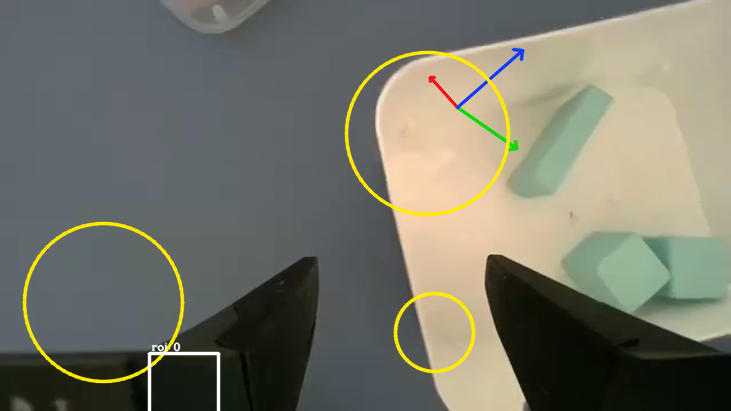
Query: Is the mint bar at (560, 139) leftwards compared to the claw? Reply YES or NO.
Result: NO
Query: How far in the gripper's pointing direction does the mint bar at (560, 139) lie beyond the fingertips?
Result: 90 mm
